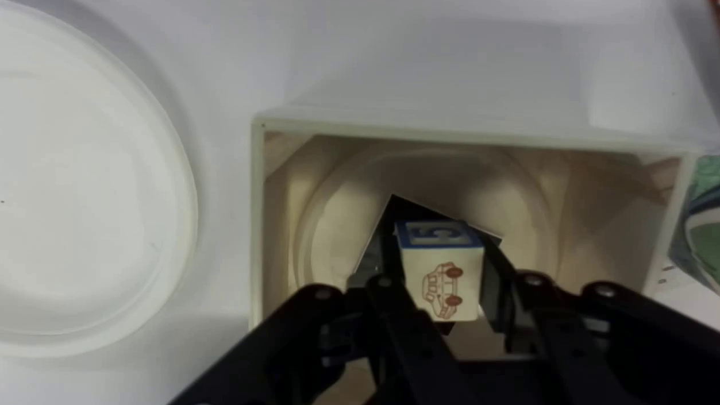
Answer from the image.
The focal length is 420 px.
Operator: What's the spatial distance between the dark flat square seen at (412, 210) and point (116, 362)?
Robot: 0.168 m
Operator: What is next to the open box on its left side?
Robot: A white plate
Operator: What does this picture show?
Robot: A black gripper holds a small toy block with a printed vehicle on it above an open white box, with a white plate to the left.
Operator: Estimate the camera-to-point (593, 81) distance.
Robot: 0.177 m
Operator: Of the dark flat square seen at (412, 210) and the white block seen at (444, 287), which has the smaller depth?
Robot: the white block
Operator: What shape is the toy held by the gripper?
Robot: A cube
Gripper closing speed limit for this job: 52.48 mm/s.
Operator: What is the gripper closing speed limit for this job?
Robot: 52.48 mm/s
